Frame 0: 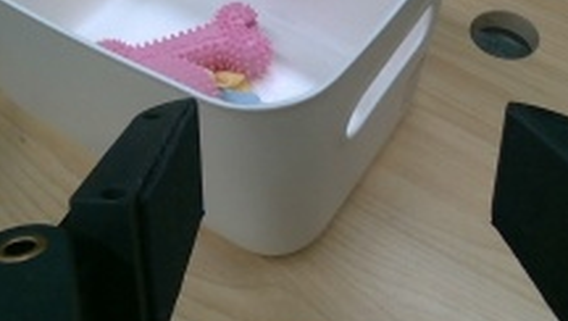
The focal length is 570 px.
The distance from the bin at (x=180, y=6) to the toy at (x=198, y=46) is 3 inches.
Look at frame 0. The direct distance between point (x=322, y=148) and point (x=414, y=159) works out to 5 inches.
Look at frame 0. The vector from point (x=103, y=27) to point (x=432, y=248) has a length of 11 inches.
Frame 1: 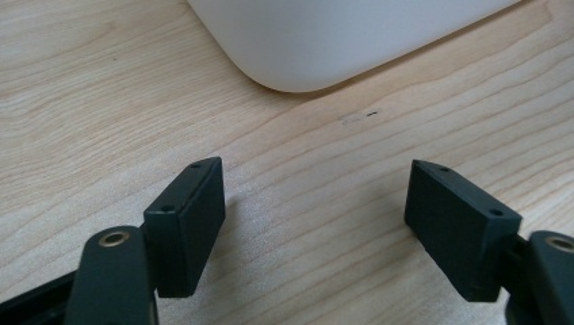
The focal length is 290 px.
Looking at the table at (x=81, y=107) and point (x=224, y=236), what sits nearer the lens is point (x=224, y=236).
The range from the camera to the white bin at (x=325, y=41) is 4 inches.
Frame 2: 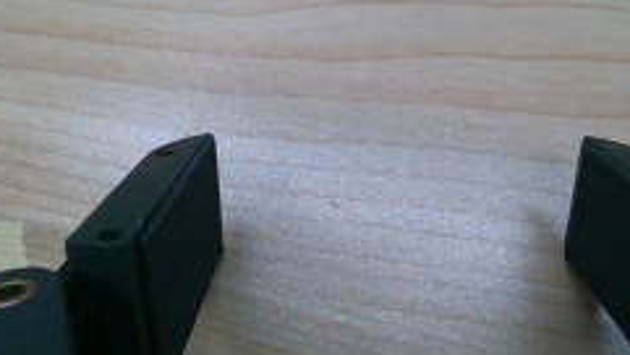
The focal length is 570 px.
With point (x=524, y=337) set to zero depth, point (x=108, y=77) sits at 1 inch.
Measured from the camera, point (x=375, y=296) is 4 inches away.
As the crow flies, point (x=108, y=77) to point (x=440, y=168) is 3 inches.
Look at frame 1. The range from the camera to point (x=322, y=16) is 4 inches.
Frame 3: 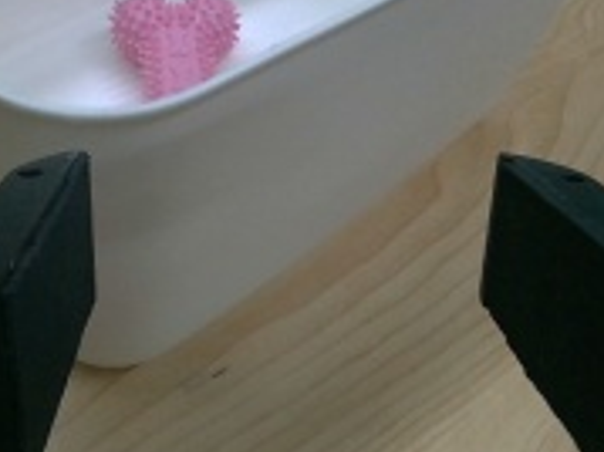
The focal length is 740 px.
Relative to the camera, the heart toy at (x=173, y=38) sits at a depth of 12 inches.
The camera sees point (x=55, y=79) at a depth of 12 inches.
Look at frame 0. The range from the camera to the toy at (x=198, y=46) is 14 inches.
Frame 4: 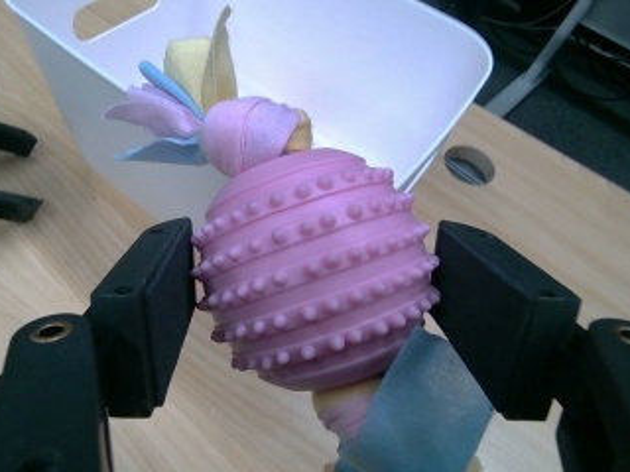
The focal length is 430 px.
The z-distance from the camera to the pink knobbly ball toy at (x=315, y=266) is 3 inches.
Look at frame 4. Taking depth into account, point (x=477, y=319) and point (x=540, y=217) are 14 inches apart.
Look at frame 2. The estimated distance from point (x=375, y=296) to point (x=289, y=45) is 2 inches.
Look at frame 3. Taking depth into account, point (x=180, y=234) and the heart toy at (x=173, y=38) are 6 inches apart.
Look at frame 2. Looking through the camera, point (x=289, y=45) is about 5 inches away.
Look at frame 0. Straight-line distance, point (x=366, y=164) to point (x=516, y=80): 5 inches.
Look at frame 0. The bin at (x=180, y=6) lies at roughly 17 inches from the camera.
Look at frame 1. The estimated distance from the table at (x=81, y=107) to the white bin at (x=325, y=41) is 4 inches.
